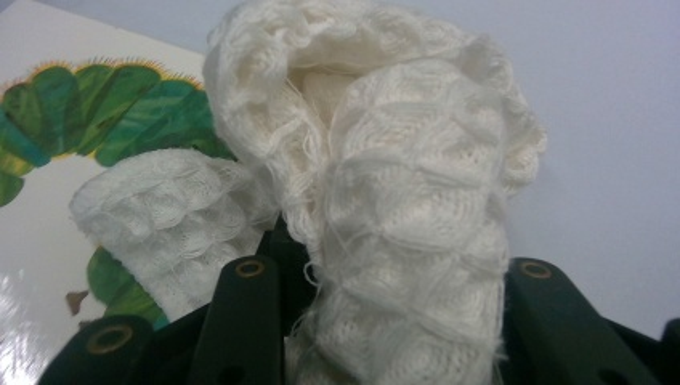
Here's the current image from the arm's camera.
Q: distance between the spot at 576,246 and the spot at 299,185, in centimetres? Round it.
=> Roughly 11 centimetres
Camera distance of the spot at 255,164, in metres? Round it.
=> Roughly 0.08 metres
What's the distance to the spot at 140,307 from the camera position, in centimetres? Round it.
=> Roughly 9 centimetres
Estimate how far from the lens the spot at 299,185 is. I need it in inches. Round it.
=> Roughly 3 inches
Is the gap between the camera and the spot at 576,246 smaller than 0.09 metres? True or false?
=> False
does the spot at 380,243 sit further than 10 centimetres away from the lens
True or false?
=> False
